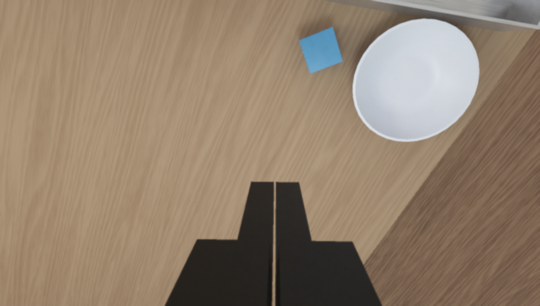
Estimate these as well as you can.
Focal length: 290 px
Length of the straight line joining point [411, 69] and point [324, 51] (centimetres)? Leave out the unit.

12

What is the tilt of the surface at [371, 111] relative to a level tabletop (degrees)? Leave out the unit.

47

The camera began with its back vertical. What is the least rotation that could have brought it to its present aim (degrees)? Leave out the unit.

69

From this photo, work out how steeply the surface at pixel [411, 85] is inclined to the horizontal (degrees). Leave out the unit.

0

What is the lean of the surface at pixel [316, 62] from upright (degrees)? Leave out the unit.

90

